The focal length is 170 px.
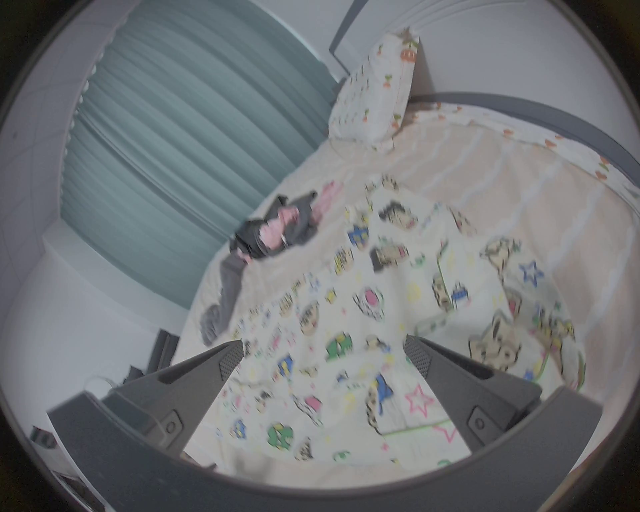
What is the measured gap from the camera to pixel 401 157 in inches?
14.22

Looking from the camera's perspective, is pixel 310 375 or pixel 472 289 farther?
pixel 310 375

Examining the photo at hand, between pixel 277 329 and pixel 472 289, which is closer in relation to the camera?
pixel 472 289

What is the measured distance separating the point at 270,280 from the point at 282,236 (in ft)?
0.41

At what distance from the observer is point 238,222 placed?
1.57 metres

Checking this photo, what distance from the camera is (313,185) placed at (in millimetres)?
631

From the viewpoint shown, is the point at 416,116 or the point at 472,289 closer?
the point at 472,289

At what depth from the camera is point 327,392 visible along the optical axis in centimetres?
18.4

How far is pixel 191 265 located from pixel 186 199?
0.83m

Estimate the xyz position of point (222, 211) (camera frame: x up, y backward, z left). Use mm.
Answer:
(430, -1469, 918)

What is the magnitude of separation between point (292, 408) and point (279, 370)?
7.8 cm

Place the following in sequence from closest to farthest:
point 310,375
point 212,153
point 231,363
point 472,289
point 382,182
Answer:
point 231,363 → point 472,289 → point 310,375 → point 382,182 → point 212,153

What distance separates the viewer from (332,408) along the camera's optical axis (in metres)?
0.17

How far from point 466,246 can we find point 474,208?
88mm

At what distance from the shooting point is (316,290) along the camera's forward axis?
307 millimetres

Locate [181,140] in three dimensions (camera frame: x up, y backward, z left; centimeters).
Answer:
(95.6, -100.2, 113.5)

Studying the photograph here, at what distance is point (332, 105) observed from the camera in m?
1.11

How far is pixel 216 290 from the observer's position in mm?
831

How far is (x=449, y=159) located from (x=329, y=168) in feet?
1.44

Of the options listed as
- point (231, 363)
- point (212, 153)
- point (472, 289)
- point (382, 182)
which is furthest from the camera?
point (212, 153)

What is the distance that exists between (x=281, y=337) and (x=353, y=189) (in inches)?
14.76

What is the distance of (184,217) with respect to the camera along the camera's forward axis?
1.41 m

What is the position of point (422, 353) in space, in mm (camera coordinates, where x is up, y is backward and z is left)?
(-48, -71, -51)
